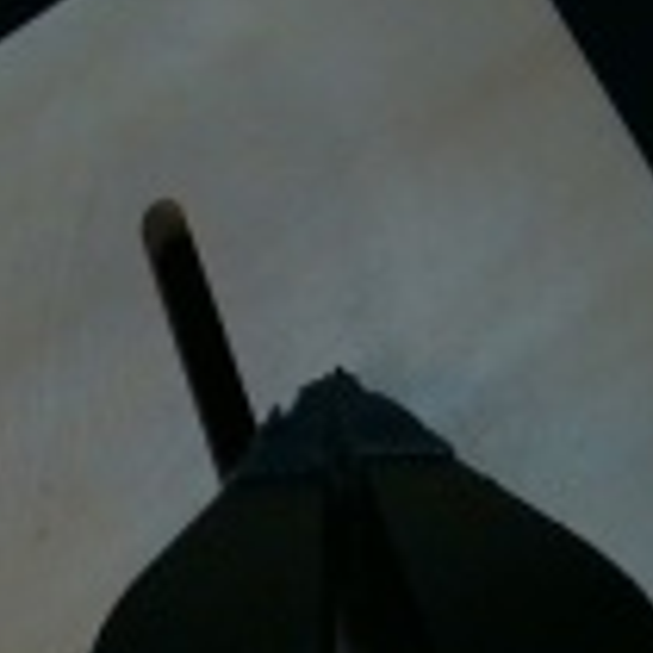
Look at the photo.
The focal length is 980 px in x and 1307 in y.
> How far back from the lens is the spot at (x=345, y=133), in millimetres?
Around 173mm
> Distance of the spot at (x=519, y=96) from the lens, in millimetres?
Around 169mm
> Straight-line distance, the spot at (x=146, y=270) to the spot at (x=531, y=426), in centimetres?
Around 6.8cm
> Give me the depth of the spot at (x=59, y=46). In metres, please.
Around 0.191m
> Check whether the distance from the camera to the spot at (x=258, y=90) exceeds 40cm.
No
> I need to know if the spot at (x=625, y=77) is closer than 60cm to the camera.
Yes
